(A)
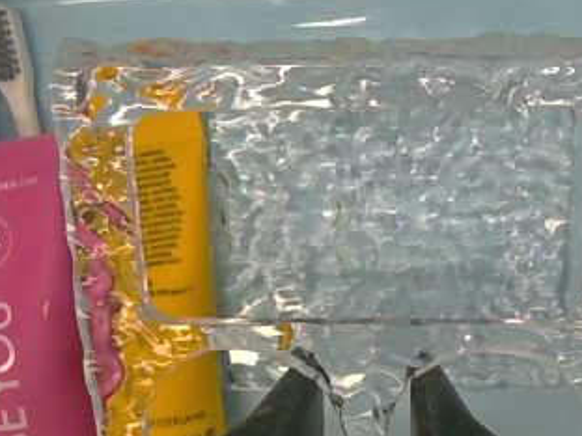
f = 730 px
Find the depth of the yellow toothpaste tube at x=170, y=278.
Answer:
Roughly 19.9 centimetres from the viewpoint.
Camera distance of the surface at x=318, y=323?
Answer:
Looks like 20.4 centimetres.
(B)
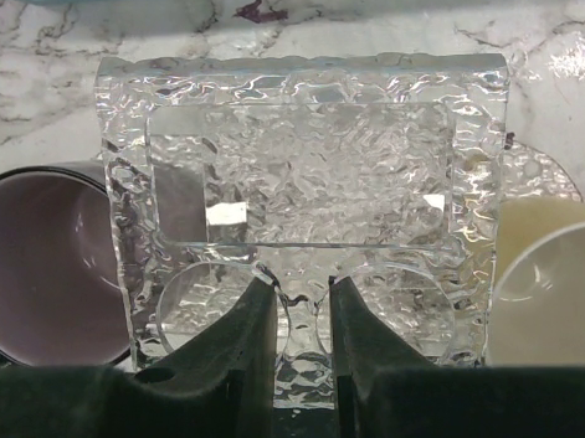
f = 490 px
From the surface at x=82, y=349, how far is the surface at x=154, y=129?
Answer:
I'd say 13.1 centimetres.
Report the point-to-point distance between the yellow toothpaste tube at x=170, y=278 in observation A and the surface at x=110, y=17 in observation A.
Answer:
About 7.4 centimetres.
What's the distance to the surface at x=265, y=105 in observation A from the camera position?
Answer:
Its depth is about 20.1 centimetres.
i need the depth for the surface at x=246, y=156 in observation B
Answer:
Estimated at 13.5 centimetres.
